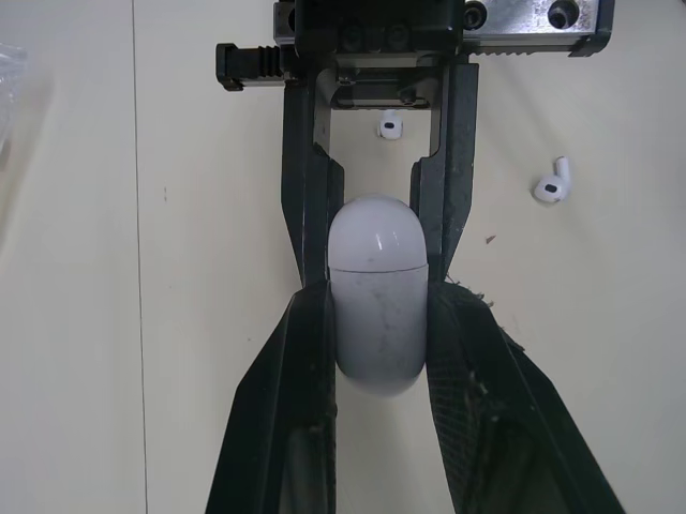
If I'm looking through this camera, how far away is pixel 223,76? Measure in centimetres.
Somewhere near 12.0 centimetres.

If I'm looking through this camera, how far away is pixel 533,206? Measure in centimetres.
Somewhere near 23.1 centimetres.

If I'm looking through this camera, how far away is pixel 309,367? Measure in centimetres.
Somewhere near 6.7 centimetres.

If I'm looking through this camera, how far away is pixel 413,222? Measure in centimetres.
Somewhere near 8.9 centimetres.

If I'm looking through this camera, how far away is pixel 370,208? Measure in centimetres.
Somewhere near 8.8 centimetres.

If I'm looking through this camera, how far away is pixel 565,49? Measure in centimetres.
Somewhere near 10.6 centimetres.

